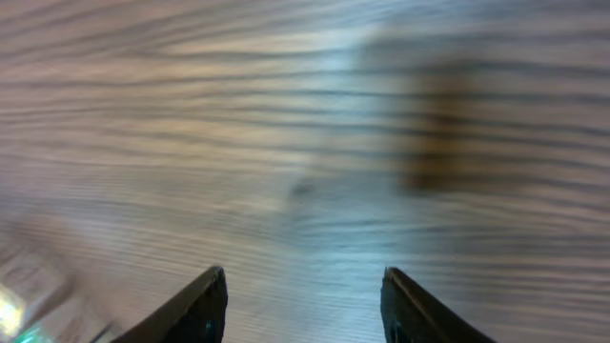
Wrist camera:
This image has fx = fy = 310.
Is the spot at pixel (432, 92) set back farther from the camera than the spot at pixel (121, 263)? no
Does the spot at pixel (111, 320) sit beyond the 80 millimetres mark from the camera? yes
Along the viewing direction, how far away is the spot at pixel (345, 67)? roughly 110 millimetres
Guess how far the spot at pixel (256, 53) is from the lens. roughly 117 millimetres
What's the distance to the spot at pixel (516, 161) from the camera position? roughly 103 millimetres
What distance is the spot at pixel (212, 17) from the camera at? roughly 118 millimetres
